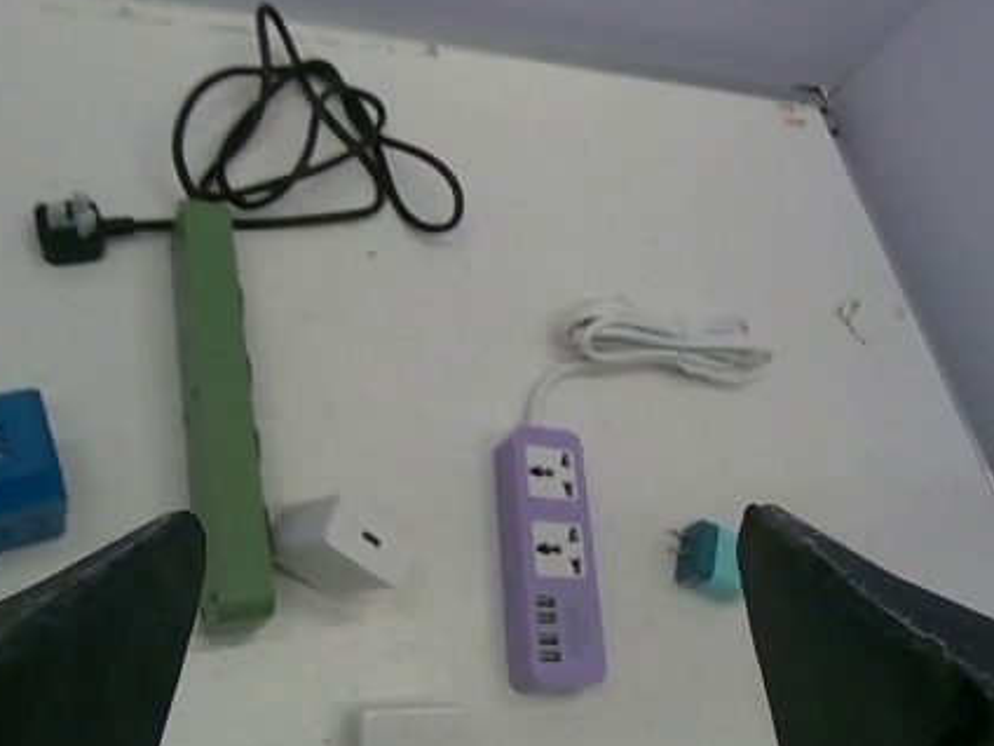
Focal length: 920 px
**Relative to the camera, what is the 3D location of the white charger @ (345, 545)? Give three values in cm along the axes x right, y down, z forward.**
[-8.9, 8.6, 45.5]

